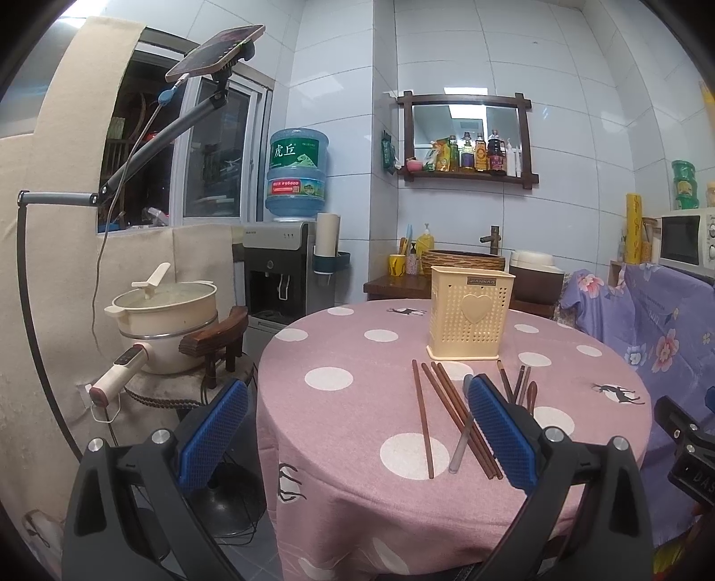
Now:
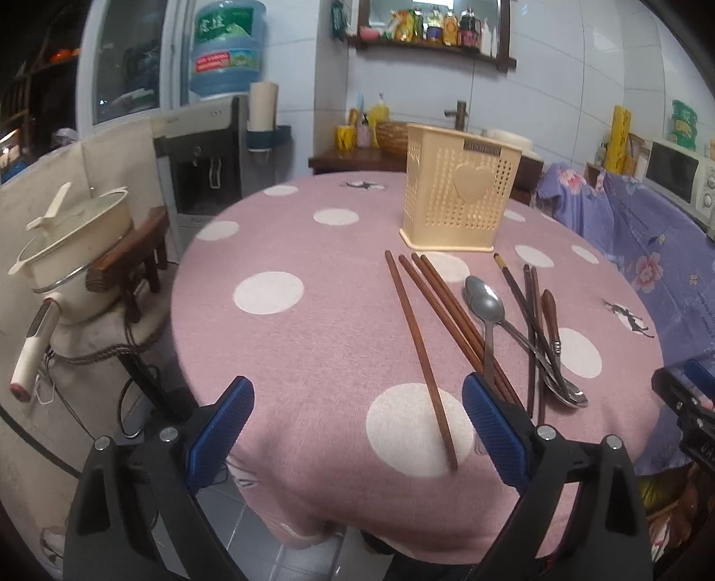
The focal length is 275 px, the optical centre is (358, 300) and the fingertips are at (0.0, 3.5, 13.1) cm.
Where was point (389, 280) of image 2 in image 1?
[412, 379]
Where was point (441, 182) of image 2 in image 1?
[452, 310]
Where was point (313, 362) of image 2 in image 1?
[353, 418]
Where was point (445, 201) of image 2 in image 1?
[456, 324]
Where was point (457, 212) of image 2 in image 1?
[466, 331]
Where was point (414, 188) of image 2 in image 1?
[435, 315]
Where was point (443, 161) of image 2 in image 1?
[453, 294]
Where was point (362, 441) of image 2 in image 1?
[376, 458]
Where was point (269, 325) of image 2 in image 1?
[328, 396]
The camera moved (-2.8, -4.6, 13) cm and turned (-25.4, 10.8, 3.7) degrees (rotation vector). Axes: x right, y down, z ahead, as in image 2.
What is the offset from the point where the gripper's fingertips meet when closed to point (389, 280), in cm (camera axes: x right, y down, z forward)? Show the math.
Match in image 1: (412, 379)
Lens distortion: too large to triangulate
Estimated depth: about 28.3 cm
Right of the camera = (x - centre x) * depth / focal length = (389 - 358) * 28.3 / 275 = 3.2 cm
Down from the camera = (y - centre y) * depth / focal length = (280 - 300) * 28.3 / 275 = -2.1 cm
From the fingertips = (right, down, depth) - fingertips = (3.2, -2.1, 28.3) - (0.0, 3.5, 13.1) = (3.2, -5.6, 15.2) cm
Between the fingers? no
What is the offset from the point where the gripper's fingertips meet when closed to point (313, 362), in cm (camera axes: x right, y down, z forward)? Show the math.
Match in image 1: (353, 418)
Lens distortion: too large to triangulate
Estimated depth: about 19.5 cm
Right of the camera: about -3.3 cm
Down from the camera: about 4.6 cm
From the fingertips = (right, down, depth) - fingertips = (-3.3, 4.6, 19.5) - (0.0, 3.5, 13.1) = (-3.3, 1.1, 6.4) cm
Between the fingers? no
